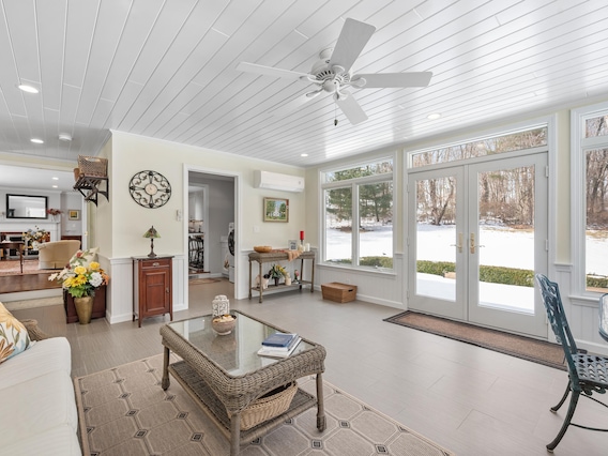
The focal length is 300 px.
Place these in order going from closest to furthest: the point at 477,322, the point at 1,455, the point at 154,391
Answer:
the point at 1,455, the point at 154,391, the point at 477,322

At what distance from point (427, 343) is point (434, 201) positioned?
1938 millimetres

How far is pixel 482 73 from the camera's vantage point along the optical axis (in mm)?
2397

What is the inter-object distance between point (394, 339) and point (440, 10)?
9.76 ft

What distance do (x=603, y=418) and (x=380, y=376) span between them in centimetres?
143

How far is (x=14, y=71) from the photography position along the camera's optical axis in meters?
2.37

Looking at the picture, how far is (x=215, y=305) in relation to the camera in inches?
87.5

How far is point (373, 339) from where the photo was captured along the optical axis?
3.32 metres

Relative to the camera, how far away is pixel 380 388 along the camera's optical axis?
233 cm

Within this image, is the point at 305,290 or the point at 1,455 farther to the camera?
the point at 305,290

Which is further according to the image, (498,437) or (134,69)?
(134,69)

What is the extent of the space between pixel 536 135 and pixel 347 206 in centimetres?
288

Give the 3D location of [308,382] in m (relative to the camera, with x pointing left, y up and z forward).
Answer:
(-0.04, -1.24, 2.40)

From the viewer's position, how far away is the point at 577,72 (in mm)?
2373

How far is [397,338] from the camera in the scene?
131 inches

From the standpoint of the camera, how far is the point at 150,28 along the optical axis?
188 centimetres

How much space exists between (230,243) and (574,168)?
6177 millimetres

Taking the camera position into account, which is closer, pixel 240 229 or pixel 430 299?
pixel 430 299

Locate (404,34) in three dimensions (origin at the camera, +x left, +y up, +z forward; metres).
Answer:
(-0.65, 1.24, 1.92)

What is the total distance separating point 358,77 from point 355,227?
141 inches

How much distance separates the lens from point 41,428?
49.1 inches

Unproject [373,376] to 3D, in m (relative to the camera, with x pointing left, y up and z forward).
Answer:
(-0.58, -1.25, 2.51)

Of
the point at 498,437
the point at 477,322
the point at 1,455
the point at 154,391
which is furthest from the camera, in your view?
the point at 477,322
